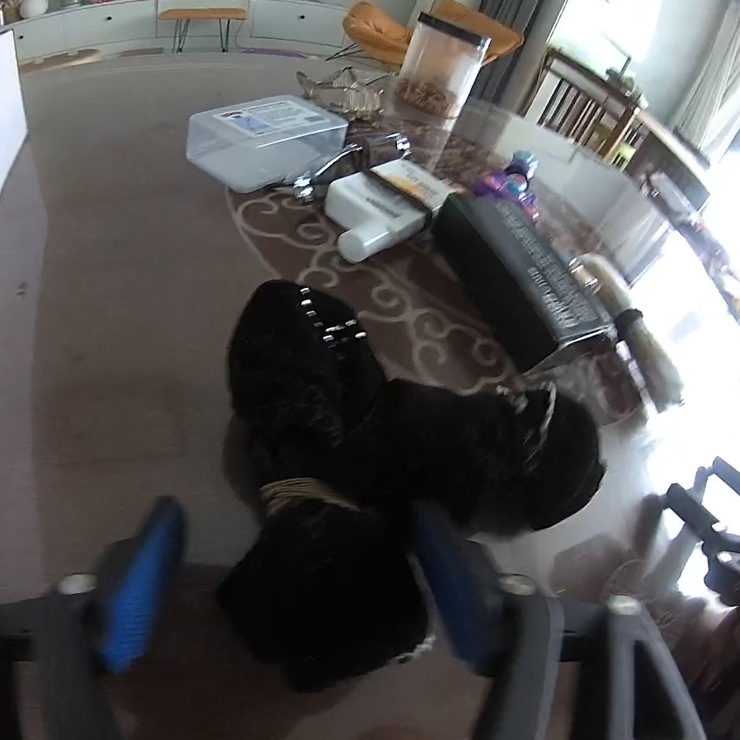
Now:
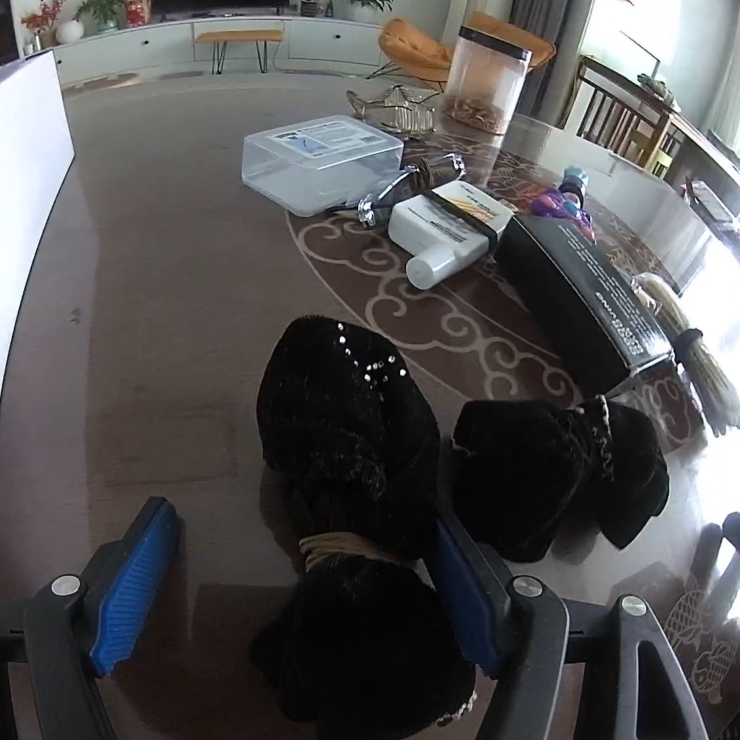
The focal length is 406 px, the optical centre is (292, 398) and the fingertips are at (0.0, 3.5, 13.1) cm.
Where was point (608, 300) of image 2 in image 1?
[542, 275]
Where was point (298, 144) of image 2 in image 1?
[242, 123]
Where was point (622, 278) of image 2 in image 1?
[559, 257]
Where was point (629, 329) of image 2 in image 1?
[562, 304]
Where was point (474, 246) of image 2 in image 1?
[409, 222]
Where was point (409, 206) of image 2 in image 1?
[347, 183]
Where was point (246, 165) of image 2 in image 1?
[191, 143]
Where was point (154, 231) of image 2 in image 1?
[99, 207]
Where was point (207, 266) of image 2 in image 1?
[147, 241]
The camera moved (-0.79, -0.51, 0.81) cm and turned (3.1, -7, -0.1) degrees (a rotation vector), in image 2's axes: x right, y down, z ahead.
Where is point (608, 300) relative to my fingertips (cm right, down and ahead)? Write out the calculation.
Match in image 1: (542, 275)
Lens distortion: too large to triangulate
Depth ≈ 15.2 cm
Right of the camera ≈ 15.8 cm
Down from the camera ≈ -4.9 cm
From the fingertips = (right, down, depth) - fingertips = (15.8, -4.9, 15.2) - (0.0, 3.5, 13.1) = (15.8, -8.4, 2.1) cm
Between the fingers? no
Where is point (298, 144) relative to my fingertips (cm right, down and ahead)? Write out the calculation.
Match in image 1: (242, 123)
Lens distortion: too large to triangulate
Depth ≈ 20.1 cm
Right of the camera ≈ 0.3 cm
Down from the camera ≈ -14.6 cm
From the fingertips = (right, down, depth) - fingertips = (0.3, -14.6, 20.1) - (0.0, 3.5, 13.1) = (0.3, -18.1, 7.0) cm
Between the fingers? no
